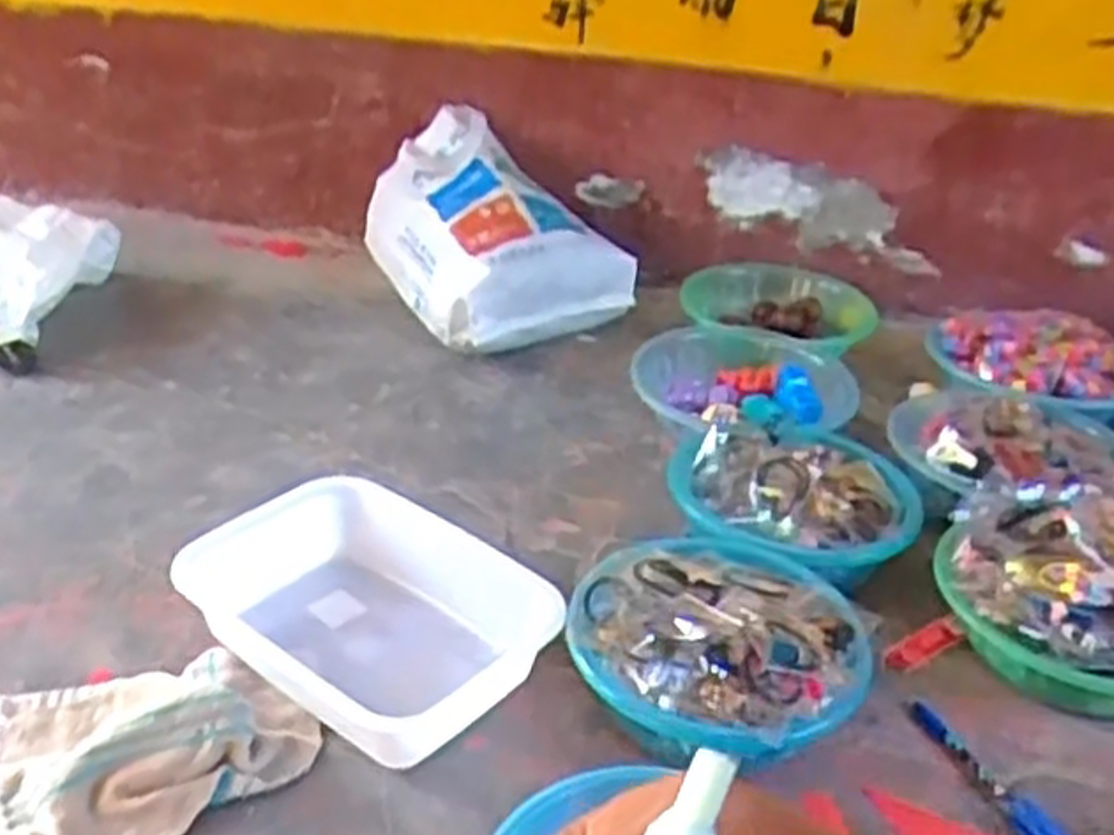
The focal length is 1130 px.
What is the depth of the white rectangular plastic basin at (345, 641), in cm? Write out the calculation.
Edges: (240, 514), (497, 704)
Real span: about 26.5 cm
Span in the image = sqrt((497 - 240)^2 + (704 - 514)^2) = 320 px
Depth = focal length * real span / span in the image = 1130 * 26.5 / 320 = 93.6 cm
